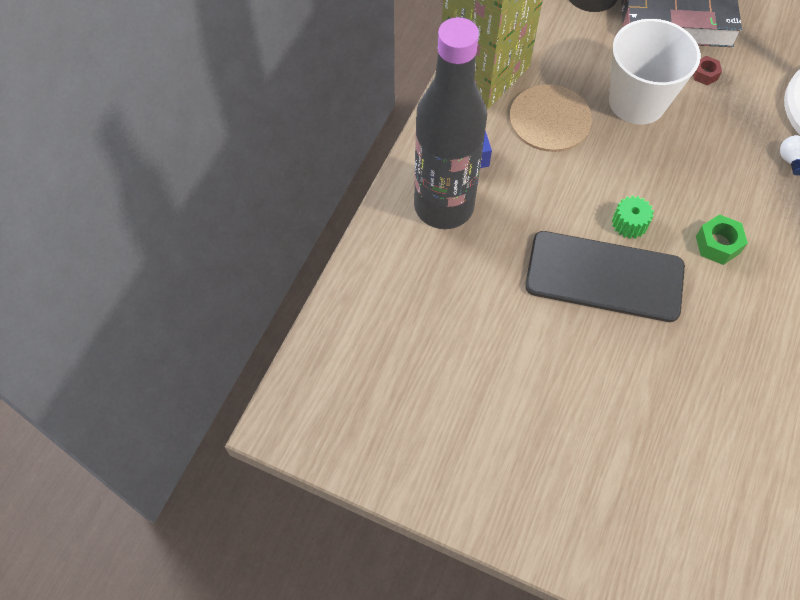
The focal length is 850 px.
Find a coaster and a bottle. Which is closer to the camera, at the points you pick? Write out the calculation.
Coaster: pixel (550, 118), depth ≈ 88.4 cm
Bottle: pixel (450, 131), depth ≈ 69.9 cm
Depths: 69.9 < 88.4
Closer to the camera: bottle
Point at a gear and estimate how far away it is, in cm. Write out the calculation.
Pixel: (632, 217)
Edge pixels: (623, 236), (641, 199)
Span in pixels = √((641 - 623)² + (236 - 199)²) = 41 px
Real span ≈ 3.9 cm
Depth = focal length · real span / span in pixels = 850 · 3.9 / 41 = 80.9 cm
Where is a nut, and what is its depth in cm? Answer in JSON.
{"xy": [709, 66], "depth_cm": 91.4}
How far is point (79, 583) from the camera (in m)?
1.546
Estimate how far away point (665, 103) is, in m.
0.852
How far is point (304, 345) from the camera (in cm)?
77.3
